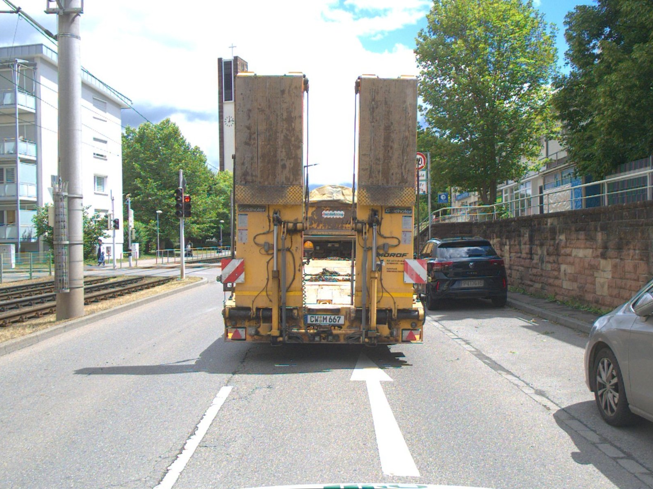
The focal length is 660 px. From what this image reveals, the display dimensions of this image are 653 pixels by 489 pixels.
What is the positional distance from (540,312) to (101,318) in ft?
27.9

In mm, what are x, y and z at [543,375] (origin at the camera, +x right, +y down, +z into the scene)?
(2479, 1423, 7486)

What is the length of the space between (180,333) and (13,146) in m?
37.4

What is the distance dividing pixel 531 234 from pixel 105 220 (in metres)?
35.5

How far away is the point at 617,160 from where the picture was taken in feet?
56.6

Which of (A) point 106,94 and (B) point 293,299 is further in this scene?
(A) point 106,94

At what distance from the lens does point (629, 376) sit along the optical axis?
5.26 meters

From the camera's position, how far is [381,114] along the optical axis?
26.6 feet

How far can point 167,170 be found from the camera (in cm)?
6680

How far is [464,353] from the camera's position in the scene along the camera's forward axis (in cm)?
904

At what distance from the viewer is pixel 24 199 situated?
142 feet

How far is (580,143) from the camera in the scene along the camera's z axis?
19.0m

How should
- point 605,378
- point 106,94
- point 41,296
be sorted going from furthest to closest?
point 106,94
point 41,296
point 605,378

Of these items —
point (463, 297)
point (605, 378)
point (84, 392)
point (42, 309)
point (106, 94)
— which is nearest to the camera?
point (605, 378)

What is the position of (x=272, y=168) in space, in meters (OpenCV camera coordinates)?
(-0.67, -0.89, 8.10)

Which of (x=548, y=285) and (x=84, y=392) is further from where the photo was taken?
(x=548, y=285)

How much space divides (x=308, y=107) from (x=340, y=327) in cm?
277

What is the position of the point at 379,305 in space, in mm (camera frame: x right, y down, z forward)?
(665, 721, 8187)

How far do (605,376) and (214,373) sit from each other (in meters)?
4.27

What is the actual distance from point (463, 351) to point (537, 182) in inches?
1174

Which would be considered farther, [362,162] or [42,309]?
[42,309]

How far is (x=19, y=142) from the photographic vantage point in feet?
142

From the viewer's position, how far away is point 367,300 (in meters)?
8.10
